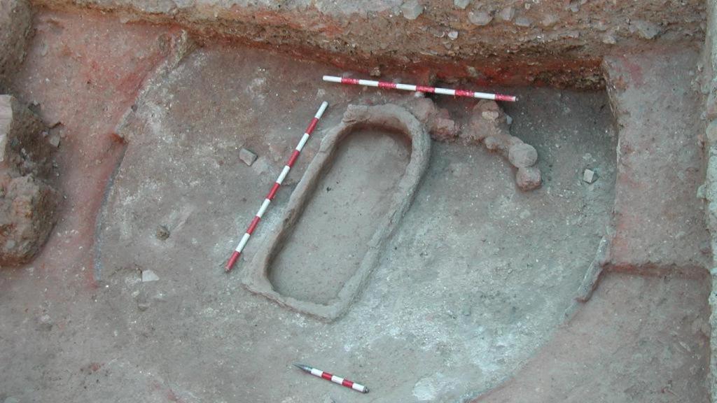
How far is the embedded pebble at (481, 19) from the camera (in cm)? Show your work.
Edge pixels: (468, 18), (492, 18)
Actual span ≈ 15.5 cm
Span in the image = 492 − 468 = 24 px
Focal length ≈ 850 px
Distance from the camera = focal length × actual span / span in the image = 850 × 15.5 / 24 = 549.0 cm
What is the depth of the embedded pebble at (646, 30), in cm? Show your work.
Edge pixels: (631, 25), (661, 30)
Actual span ≈ 18.6 cm
Span in the image = √((661 − 631)² + (30 − 25)²) = 30 px
Distance from the camera = focal length × actual span / span in the image = 850 × 18.6 / 30 = 527.0 cm
